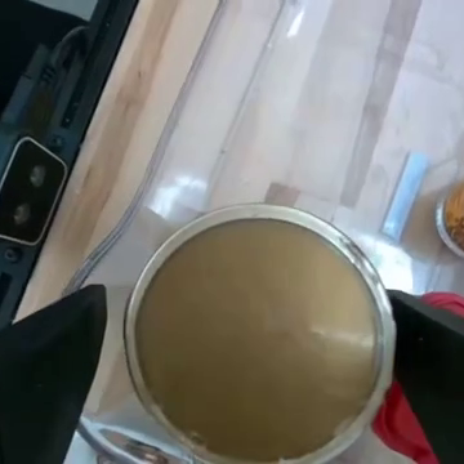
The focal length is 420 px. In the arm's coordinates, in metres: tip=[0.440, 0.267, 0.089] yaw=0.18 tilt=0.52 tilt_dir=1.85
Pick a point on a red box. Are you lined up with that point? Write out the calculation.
Red box: pixel (400, 419)
Going straight down, the gripper lands at: (247, 305)
Gap right in the picture ≈ 0.041 m
Gap up in the picture ≈ -0.030 m
Picture right, in the arm's axes = (cos(yaw), sin(yaw)) = (cos(0.18), sin(0.18)) = (0.984, 0.179)
Picture up, in the arm's axes = (-sin(yaw), cos(yaw)) = (-0.179, 0.984)
Move = gap right × picture right + gap up × picture up = 0.041 × (0.984, 0.179) + (-0.030) × (-0.179, 0.984) = (0.046, -0.022) m
Goal = tip + move = (0.440, 0.267) + (0.046, -0.022) = (0.486, 0.245) m
Length of the move = √(0.046² + (-0.022)²) = 0.051 m
Lined up (within 0.02 m)? 0.051 ≥ 0.02, so no
